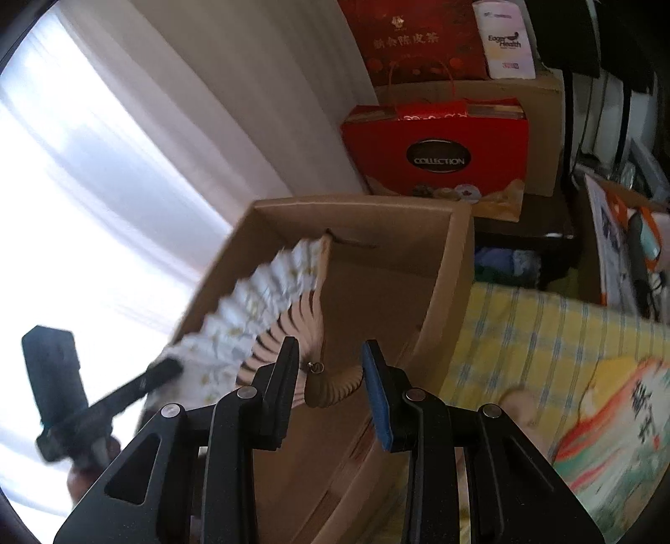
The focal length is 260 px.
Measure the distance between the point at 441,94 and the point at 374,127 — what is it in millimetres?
143

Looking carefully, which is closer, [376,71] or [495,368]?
[495,368]

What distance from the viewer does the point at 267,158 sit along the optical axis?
257 mm

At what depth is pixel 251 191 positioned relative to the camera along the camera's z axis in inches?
10.84

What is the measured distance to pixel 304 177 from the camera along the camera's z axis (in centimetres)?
30.6

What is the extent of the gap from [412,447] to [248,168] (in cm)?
27.7

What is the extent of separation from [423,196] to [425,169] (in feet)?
0.246

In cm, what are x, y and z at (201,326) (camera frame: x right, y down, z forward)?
(-13.9, 5.3, 25.5)

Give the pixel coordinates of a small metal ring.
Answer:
[314,368]

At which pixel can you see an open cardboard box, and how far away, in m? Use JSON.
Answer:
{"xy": [457, 259], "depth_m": 0.139}

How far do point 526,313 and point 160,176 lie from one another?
0.393 metres

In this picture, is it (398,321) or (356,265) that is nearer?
(398,321)

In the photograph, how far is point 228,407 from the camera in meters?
0.066

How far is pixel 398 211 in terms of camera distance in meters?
0.189

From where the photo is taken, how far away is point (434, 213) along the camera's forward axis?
0.169 meters

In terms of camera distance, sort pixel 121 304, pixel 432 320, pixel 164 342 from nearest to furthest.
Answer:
pixel 432 320 < pixel 121 304 < pixel 164 342

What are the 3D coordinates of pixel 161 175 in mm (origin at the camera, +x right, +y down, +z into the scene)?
(-177, -108, 215)

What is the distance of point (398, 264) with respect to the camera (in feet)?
0.869

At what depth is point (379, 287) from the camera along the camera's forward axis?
0.913 feet
